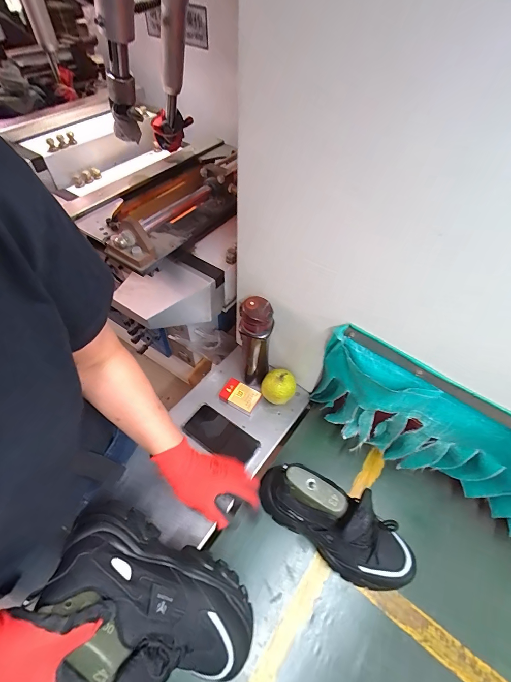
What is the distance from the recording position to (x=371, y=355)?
54.6 cm

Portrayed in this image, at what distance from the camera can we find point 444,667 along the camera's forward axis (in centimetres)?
52.0

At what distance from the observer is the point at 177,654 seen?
0.38 meters

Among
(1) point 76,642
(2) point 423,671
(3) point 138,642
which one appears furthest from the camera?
(2) point 423,671

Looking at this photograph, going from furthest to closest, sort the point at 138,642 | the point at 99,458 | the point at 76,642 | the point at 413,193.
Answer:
the point at 99,458, the point at 138,642, the point at 76,642, the point at 413,193

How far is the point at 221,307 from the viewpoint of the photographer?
2.594ft

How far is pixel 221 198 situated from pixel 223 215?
0.121ft

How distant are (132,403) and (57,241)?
23.8 cm

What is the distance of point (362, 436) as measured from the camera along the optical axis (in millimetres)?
644

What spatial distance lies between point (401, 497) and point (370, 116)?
0.72m

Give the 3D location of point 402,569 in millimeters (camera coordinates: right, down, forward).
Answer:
(257, 399, 539)

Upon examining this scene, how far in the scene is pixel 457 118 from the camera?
149 millimetres

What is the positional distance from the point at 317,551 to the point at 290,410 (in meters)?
0.28

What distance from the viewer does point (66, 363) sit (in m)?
0.28

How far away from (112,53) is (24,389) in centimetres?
77.0

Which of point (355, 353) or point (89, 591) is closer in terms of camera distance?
point (89, 591)

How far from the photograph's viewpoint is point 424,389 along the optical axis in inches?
19.92

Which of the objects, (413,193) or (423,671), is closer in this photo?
(413,193)

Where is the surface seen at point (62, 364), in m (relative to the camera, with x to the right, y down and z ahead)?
(-0.170, 0.021, 0.272)

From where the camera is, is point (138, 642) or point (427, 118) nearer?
point (427, 118)

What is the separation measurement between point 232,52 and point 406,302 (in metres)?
0.85

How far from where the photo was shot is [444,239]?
34.0 centimetres

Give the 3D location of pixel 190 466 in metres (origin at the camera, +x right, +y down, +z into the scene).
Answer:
(-0.093, 0.177, 0.438)
